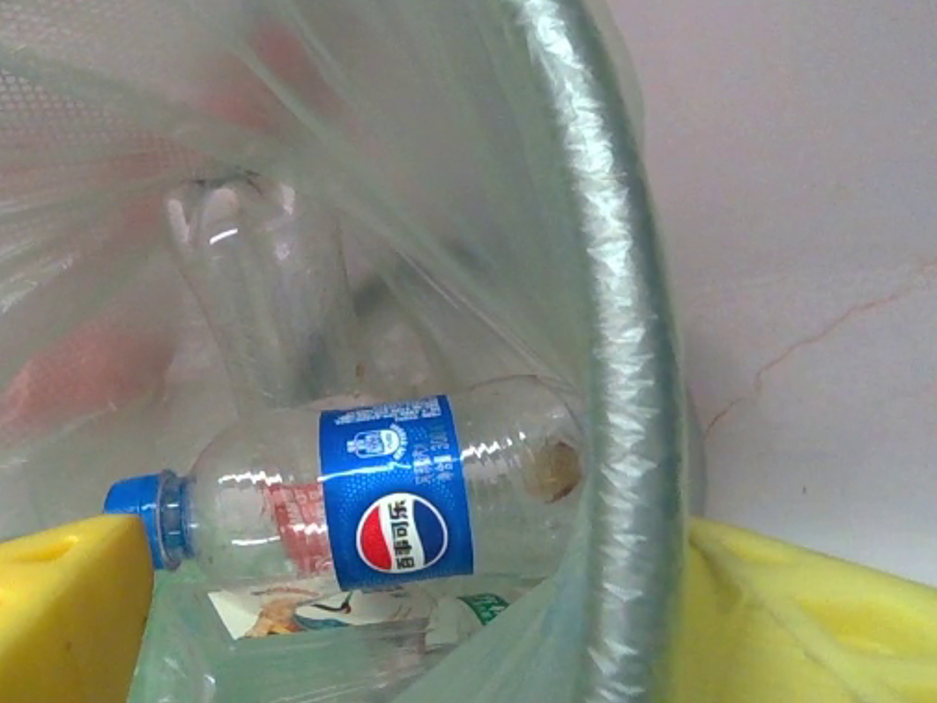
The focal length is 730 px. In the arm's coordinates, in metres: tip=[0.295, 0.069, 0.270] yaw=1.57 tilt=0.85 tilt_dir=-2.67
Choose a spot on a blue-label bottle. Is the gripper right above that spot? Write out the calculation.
Blue-label bottle: at (394, 516)
Where the gripper would land: (672, 511)
Error right in the image ≈ -0.056 m
Error up in the image ≈ 0.000 m
Image right, in the arm's axes = (cos(yaw), sin(yaw)) = (cos(1.57), sin(1.57)) = (0.001, 1.000)
Image up, in the arm's axes = (-sin(yaw), cos(yaw)) = (-1.000, 0.001)
Move = error right × image right + error up × image up = -0.056 × (0.001, 1.000) + 0.000 × (-1.000, 0.001) = (0.000, -0.056) m
New position = tip + move = (0.295, 0.069) + (0.000, -0.056) = (0.295, 0.013) m
Length of the move = √(0.000² + (-0.056)²) = 0.056 m
Lined up (within 0.02 m)? 0.056 ≥ 0.02, so no
